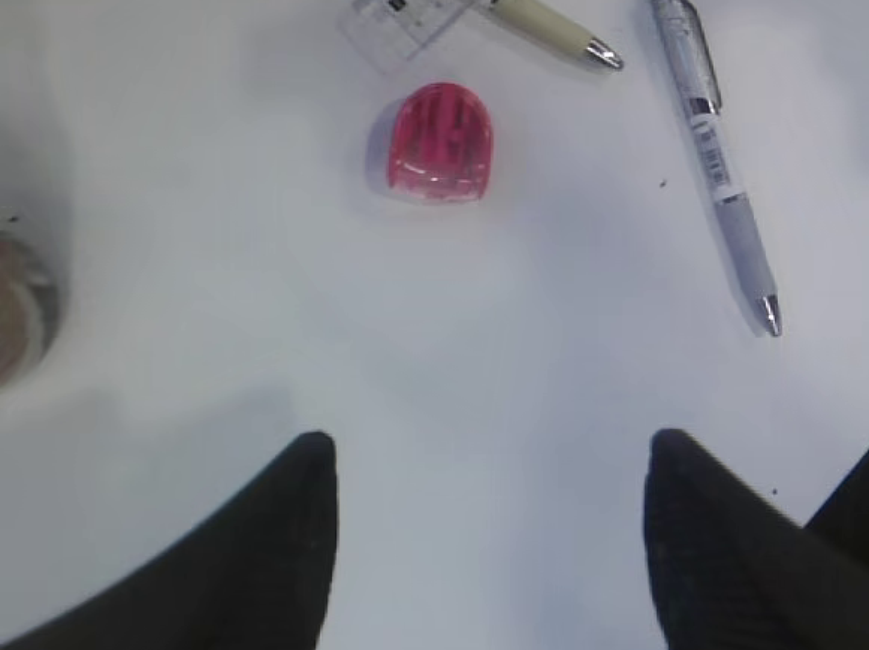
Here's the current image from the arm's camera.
Prompt: Interpolating halfway from the pen @ <679, 23> toward the pink pencil sharpener @ <440, 153>, is the new point to the right or left of where you started?
Response: Left

Prompt: In a left-right flipped copy of this picture, which side would the pink pencil sharpener @ <440, 153> be on relative to the pen @ <679, 23>, left or right?
Response: Right

